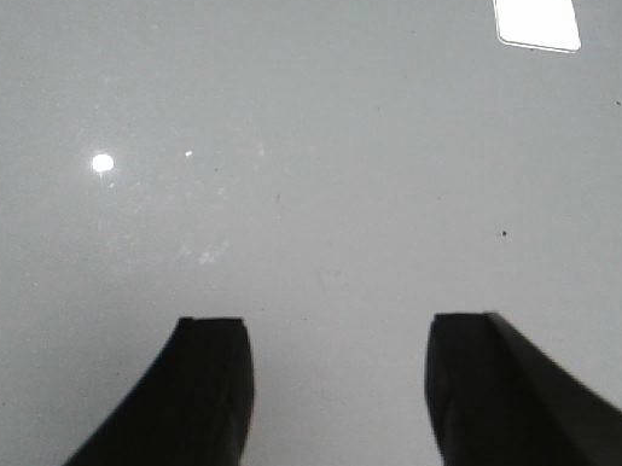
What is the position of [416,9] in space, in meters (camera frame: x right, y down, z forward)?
(0.085, -0.181, 0.470)

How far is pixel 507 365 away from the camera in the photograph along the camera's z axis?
0.095 meters

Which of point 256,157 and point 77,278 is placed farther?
point 256,157

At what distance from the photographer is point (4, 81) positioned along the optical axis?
0.393 metres

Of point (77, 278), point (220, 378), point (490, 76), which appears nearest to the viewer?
point (220, 378)

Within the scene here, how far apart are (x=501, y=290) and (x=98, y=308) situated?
239 mm

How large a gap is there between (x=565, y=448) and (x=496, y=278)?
1.022 ft

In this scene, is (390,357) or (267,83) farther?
(267,83)

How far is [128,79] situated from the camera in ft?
1.331

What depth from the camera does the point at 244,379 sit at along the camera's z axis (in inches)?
4.21

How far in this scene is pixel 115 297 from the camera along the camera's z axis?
0.340 m

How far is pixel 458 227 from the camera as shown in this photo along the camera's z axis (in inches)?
15.22

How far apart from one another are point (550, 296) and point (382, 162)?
137mm

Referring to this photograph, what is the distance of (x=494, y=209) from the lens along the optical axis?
39.6 cm

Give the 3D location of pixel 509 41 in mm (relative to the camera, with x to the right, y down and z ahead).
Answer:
(159, -153, 468)

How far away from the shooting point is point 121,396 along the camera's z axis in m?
0.319

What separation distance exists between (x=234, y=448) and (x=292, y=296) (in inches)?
10.11

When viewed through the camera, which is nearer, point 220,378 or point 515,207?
point 220,378

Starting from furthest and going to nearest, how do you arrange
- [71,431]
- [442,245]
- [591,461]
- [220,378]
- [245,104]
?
[245,104]
[442,245]
[71,431]
[220,378]
[591,461]

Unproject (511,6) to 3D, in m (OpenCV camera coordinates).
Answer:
(0.167, -0.189, 0.485)

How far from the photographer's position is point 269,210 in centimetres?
37.5

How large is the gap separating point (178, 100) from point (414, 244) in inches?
7.32

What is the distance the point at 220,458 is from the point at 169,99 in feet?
1.154
